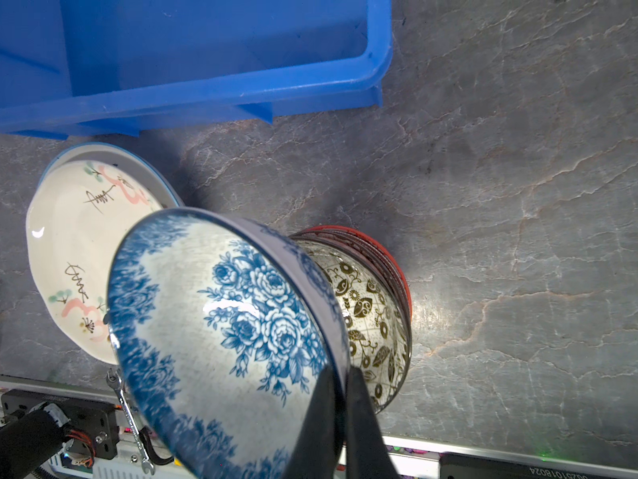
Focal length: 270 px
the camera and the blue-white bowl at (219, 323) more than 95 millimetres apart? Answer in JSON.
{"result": true}

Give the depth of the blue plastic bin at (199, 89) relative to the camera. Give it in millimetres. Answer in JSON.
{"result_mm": 166}

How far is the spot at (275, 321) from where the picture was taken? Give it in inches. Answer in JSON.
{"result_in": 6.0}

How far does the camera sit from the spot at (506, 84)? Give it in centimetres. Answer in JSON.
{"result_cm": 19.7}

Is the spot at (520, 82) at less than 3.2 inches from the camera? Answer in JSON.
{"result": false}

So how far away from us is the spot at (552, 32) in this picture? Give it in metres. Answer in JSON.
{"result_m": 0.183}

